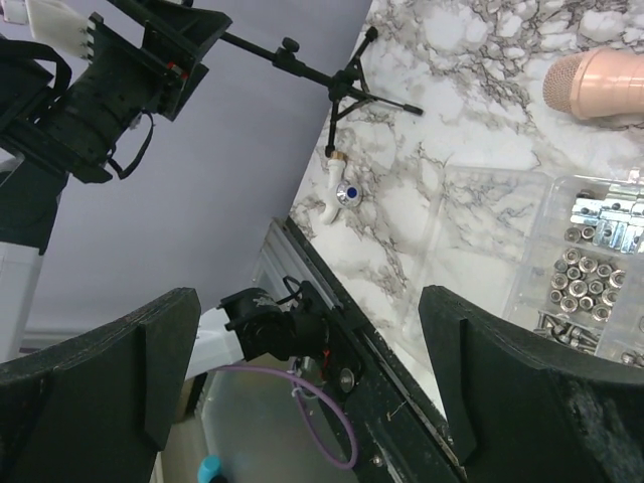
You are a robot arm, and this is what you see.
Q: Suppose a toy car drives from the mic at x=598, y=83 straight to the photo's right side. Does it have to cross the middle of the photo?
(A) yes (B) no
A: (B) no
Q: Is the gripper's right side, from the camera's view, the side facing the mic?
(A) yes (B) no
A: (A) yes
